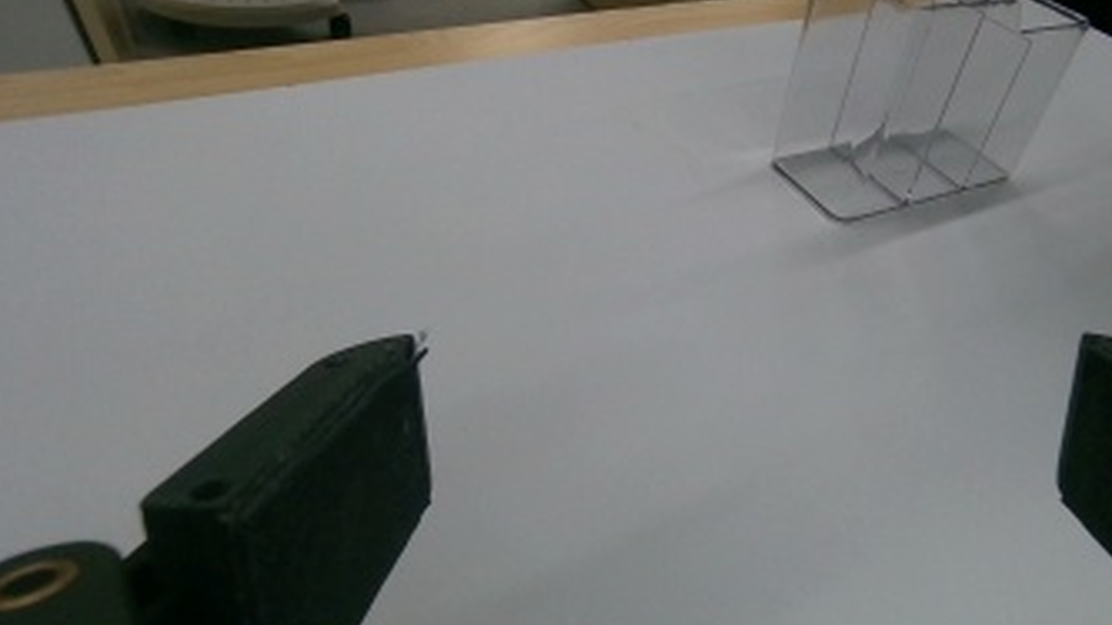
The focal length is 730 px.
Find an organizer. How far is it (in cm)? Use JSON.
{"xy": [936, 51], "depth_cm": 28.6}
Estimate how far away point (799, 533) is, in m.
0.21
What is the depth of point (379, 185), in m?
0.32
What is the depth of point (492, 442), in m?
0.22
